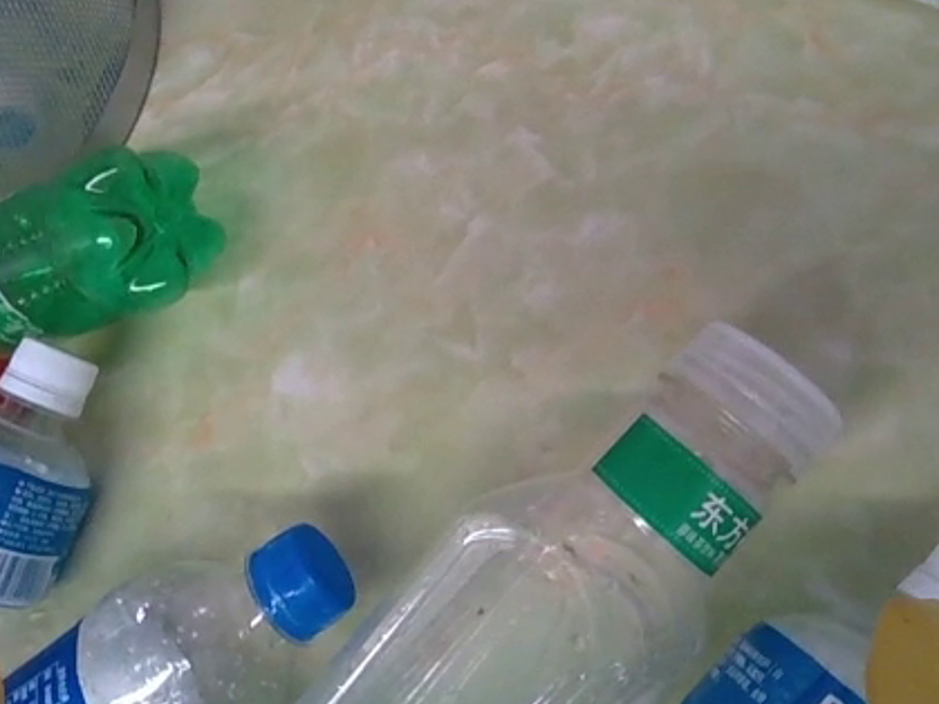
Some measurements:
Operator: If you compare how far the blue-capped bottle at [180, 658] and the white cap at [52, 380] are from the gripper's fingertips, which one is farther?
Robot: the white cap
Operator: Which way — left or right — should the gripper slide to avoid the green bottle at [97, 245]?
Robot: right
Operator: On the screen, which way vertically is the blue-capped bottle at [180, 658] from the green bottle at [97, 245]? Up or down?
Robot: down
